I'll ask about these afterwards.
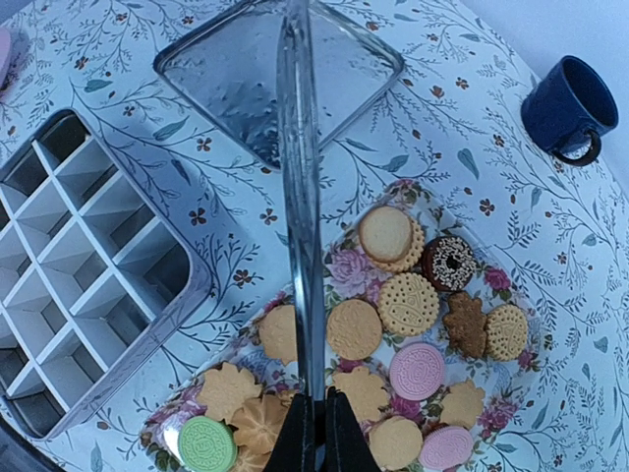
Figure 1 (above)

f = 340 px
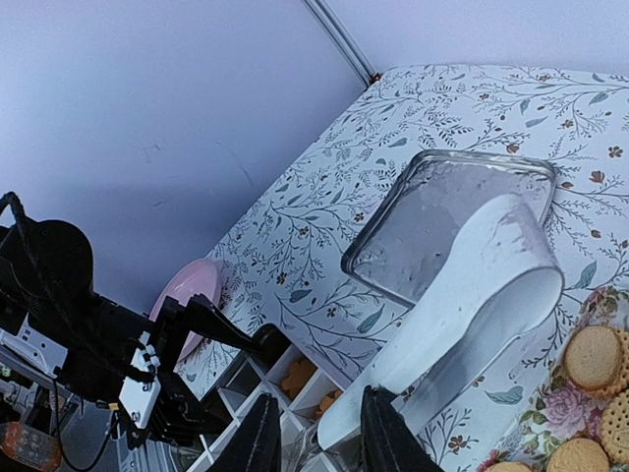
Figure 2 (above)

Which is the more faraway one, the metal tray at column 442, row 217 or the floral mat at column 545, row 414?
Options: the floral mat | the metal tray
the metal tray
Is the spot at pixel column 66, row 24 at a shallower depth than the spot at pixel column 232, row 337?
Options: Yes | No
No
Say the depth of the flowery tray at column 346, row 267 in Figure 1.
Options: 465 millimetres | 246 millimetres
246 millimetres
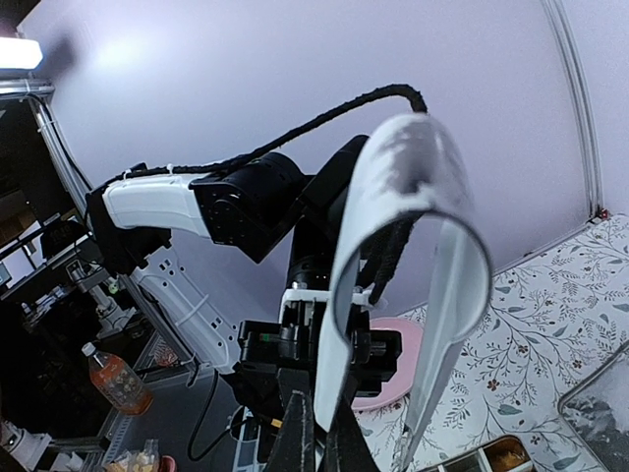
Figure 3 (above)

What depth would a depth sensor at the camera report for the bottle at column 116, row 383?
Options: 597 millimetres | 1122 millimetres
597 millimetres
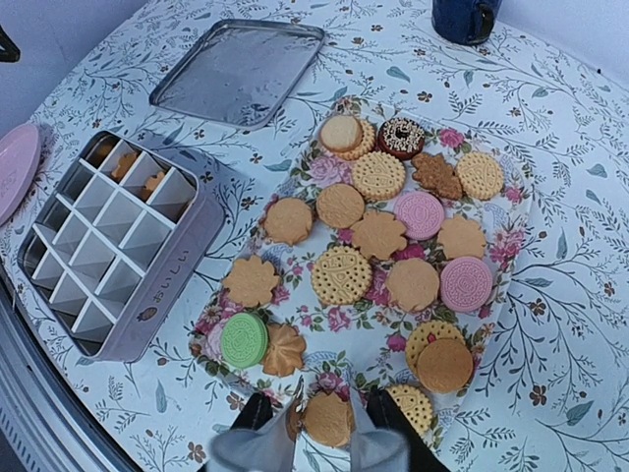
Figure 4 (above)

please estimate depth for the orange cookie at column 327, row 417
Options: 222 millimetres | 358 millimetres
222 millimetres
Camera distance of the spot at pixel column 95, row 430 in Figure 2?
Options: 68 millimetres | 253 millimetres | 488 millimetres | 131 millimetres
488 millimetres
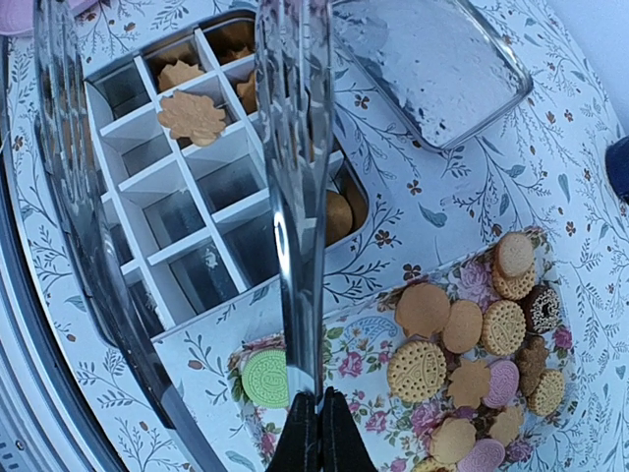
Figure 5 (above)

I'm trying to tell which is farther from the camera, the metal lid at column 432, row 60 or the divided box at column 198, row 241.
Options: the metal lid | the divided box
the metal lid
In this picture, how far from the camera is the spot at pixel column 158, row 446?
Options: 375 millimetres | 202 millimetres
202 millimetres
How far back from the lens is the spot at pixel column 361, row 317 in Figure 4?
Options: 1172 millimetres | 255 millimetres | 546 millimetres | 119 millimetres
255 millimetres
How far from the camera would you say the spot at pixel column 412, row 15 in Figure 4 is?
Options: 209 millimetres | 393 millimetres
393 millimetres
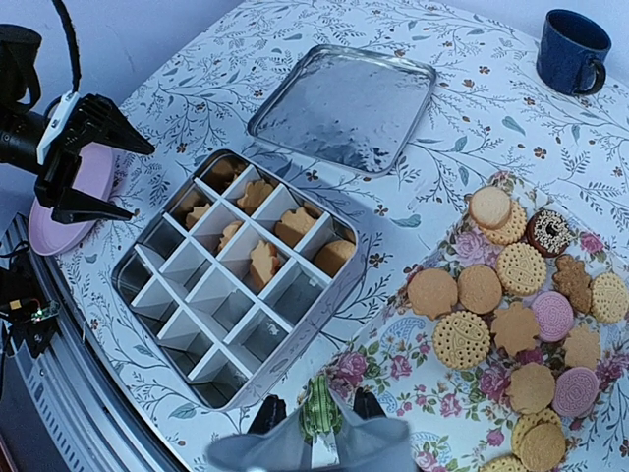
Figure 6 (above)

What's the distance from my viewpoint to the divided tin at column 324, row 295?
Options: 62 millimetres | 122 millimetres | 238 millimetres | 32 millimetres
238 millimetres
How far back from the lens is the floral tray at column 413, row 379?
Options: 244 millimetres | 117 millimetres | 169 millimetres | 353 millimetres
244 millimetres
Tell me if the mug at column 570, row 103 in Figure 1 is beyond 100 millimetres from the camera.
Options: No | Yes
Yes
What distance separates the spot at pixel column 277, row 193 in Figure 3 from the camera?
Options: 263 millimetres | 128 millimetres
263 millimetres
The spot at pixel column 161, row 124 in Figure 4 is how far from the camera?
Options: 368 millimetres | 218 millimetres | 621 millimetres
368 millimetres
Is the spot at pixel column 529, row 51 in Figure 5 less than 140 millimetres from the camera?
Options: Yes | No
No
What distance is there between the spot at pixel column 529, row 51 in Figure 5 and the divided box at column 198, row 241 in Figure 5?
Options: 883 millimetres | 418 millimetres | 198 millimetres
418 millimetres
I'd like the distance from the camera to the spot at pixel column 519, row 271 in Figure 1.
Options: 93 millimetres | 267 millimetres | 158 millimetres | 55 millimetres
267 millimetres
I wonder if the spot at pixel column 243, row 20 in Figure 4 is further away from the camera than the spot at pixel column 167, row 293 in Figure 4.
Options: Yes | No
Yes
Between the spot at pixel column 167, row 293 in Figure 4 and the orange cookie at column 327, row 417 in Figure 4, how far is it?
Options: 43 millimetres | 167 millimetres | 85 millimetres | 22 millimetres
167 millimetres
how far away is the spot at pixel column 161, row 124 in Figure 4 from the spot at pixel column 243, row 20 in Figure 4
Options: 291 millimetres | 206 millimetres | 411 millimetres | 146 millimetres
206 millimetres
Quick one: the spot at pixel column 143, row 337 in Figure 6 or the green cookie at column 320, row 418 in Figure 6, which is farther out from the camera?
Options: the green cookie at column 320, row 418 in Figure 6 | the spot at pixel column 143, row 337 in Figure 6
the spot at pixel column 143, row 337 in Figure 6
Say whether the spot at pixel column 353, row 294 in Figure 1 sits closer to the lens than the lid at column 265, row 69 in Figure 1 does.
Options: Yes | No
Yes
